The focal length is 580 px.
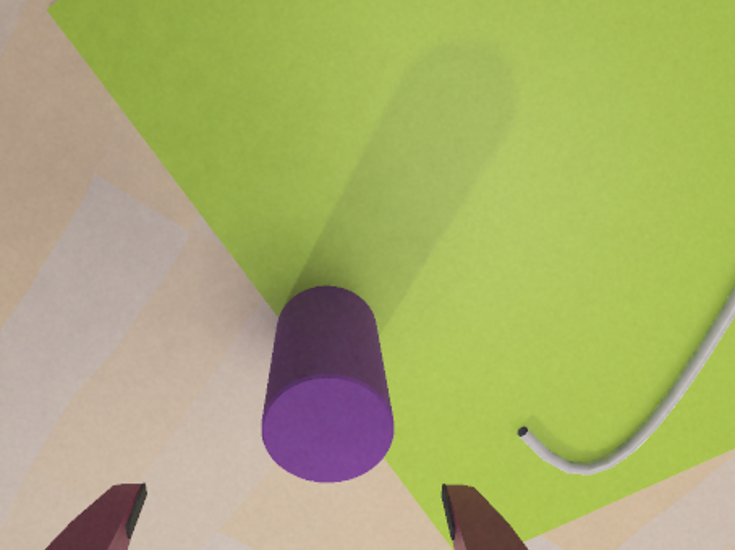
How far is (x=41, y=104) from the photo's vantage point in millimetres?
210

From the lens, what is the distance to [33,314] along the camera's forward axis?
0.243m

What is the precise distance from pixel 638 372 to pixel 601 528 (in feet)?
0.314

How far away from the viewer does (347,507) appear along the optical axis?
11.72 inches

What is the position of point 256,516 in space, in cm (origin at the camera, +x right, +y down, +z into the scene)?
(-5.8, 12.5, 29.7)

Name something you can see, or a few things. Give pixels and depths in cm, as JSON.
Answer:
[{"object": "cylinder", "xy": [327, 389], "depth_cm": 18.4}]

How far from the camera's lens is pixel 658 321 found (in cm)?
26.5

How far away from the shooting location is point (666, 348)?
0.888 ft

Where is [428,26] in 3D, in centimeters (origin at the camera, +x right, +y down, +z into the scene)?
(2.1, -9.0, 20.9)

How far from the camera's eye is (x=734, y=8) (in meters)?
0.215

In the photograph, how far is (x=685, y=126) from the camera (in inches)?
9.10

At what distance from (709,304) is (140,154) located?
0.817ft

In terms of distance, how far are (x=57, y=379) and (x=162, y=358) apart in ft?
0.166

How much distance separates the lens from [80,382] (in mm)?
258
